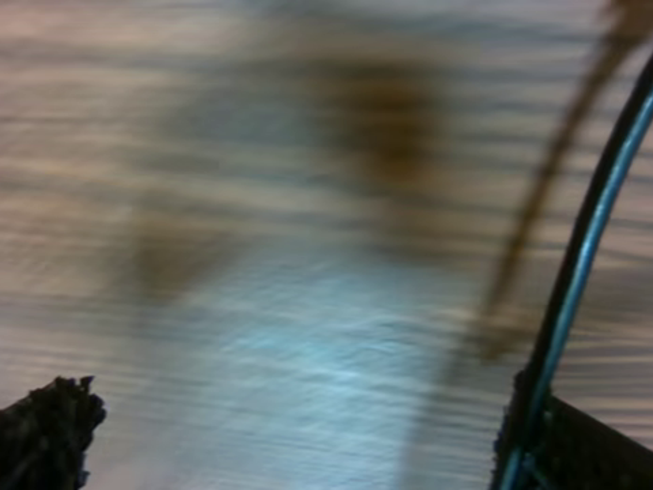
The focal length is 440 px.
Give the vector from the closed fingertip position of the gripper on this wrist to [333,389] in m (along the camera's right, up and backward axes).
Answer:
(0.008, -0.006, -0.028)

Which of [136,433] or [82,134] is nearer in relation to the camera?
[82,134]

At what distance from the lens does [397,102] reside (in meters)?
0.095

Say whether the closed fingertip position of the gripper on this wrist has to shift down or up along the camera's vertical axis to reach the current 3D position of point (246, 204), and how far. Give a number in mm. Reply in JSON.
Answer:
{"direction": "up", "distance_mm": 44}

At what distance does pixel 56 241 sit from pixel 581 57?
0.129 meters

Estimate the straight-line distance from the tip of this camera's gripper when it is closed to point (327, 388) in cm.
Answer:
2.9

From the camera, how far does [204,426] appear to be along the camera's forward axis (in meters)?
0.130

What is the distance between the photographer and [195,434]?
0.432 feet

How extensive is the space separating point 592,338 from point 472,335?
1.12 inches

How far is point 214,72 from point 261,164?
2.2 cm

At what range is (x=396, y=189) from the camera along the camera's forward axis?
102 mm

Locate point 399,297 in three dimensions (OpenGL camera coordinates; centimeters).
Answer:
(1.8, -1.3, -11.1)

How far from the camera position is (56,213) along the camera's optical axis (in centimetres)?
10.9

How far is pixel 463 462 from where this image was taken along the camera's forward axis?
128 millimetres

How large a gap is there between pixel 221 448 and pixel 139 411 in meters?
0.027

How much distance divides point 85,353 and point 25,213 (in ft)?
0.142

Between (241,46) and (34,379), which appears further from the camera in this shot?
(34,379)

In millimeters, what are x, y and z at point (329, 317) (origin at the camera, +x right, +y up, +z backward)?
(1, -19, -115)

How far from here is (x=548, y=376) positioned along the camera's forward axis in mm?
89

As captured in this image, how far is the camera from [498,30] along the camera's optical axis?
0.089 metres

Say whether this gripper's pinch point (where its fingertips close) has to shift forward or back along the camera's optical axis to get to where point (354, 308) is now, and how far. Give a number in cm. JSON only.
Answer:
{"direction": "forward", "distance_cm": 1.8}

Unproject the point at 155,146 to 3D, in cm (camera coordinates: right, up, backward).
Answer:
(-4.0, 2.3, -10.2)

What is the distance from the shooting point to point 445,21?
0.293ft

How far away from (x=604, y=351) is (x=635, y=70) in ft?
0.215

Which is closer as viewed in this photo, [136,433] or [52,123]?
[52,123]
